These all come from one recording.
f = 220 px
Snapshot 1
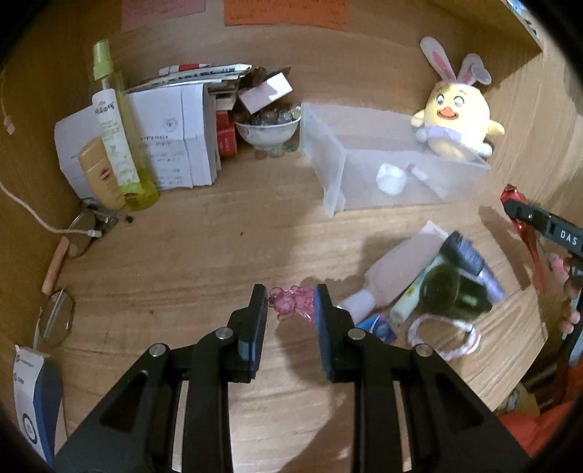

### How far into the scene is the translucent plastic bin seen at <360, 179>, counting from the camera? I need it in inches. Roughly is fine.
8

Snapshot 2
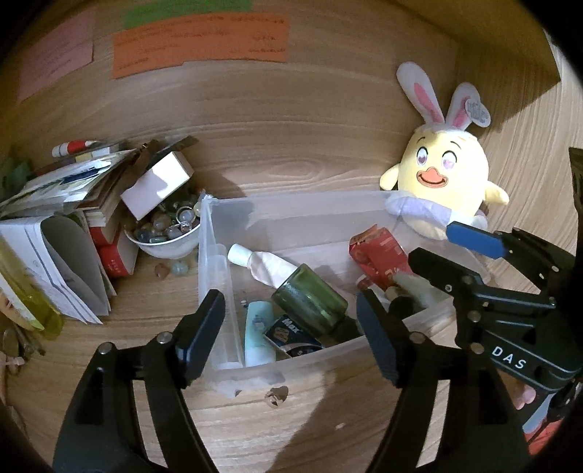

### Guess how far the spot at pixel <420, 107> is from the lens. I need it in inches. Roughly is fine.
10

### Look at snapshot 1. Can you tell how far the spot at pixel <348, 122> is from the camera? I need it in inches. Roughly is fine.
12

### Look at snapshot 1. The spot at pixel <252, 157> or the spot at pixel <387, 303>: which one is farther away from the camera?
spot at pixel <252, 157>

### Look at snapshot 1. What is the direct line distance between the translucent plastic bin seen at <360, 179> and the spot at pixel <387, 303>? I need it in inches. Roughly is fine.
5

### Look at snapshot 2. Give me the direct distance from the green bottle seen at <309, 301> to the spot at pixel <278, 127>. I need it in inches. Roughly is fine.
8

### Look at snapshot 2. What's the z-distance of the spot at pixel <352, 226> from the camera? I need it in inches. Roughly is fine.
11

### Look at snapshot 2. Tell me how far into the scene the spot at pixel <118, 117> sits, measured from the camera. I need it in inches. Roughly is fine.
7

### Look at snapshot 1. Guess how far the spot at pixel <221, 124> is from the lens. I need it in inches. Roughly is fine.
10

